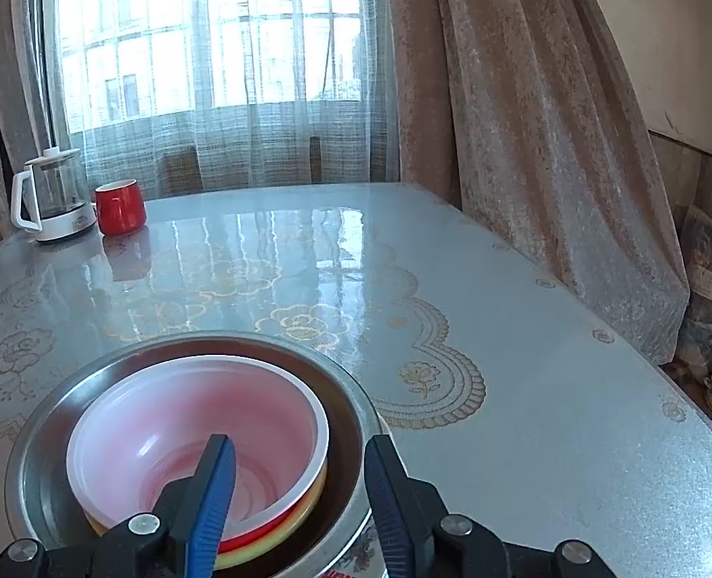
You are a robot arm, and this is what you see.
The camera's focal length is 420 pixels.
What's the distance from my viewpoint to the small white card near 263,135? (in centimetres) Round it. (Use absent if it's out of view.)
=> absent
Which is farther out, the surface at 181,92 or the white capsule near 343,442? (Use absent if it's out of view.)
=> absent
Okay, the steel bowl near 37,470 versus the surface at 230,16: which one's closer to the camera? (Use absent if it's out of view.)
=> steel bowl near 37,470
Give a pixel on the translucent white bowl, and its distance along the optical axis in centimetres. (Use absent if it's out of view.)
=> 186,424, 20 cm
